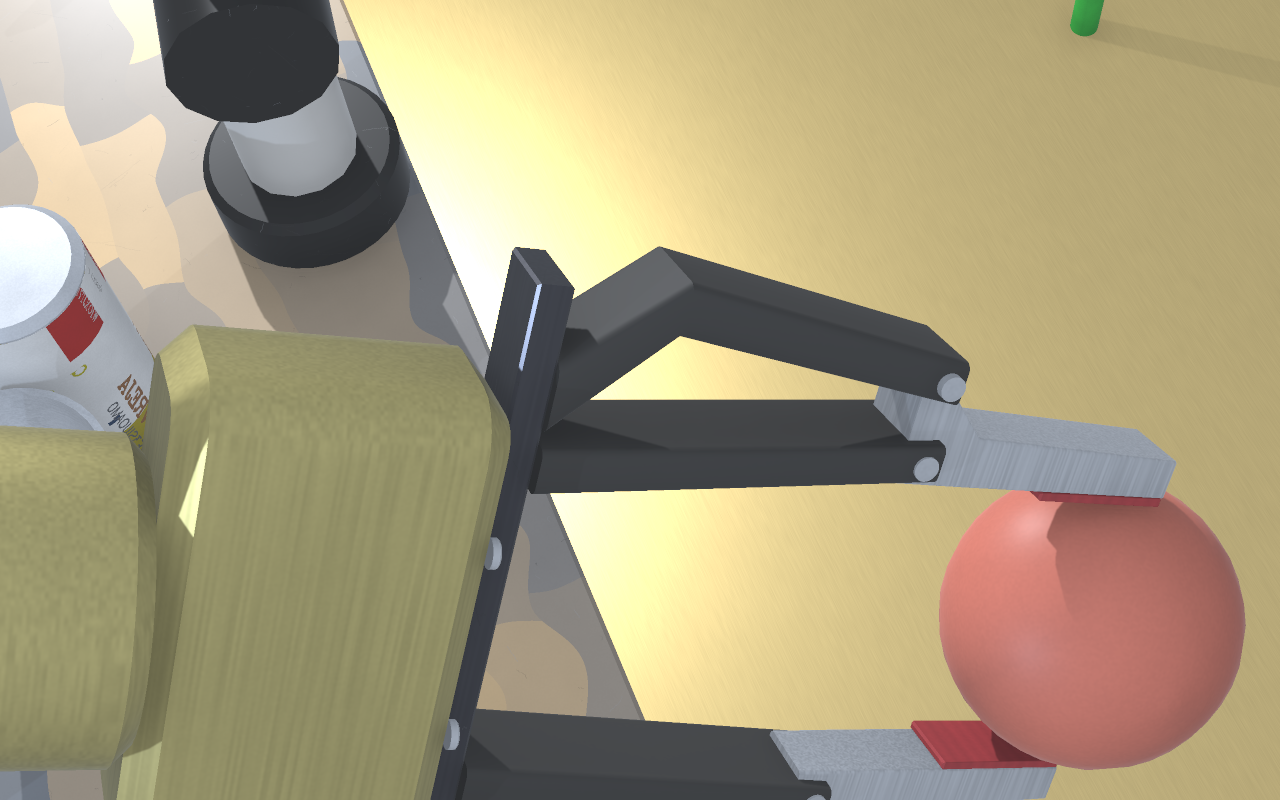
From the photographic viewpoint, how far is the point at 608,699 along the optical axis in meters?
0.736

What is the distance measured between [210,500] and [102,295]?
50.8cm

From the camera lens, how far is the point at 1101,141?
1770 mm

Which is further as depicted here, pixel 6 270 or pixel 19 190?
pixel 19 190

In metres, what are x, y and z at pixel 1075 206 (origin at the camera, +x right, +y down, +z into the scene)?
(0.421, -0.187, 1.736)

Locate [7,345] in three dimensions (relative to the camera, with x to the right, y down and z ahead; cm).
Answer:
(-24.7, -2.1, 70.1)

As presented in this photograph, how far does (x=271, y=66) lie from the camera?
0.731 m

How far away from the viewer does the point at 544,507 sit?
78.0cm

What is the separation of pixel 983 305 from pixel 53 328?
1131mm

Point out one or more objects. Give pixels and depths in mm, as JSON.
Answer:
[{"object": "ball", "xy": [1091, 627], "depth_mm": 317}]

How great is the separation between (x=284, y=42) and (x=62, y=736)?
510 millimetres

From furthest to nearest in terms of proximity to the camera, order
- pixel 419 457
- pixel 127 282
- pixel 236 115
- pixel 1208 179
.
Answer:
pixel 1208 179
pixel 127 282
pixel 236 115
pixel 419 457

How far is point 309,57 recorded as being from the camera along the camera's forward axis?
2.401ft

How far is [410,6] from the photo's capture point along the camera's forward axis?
1.914 meters

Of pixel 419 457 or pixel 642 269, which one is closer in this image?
pixel 419 457

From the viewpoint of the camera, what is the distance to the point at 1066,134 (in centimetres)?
177.7

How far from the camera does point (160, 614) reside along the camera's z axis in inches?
10.29

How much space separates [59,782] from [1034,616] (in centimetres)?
53.0
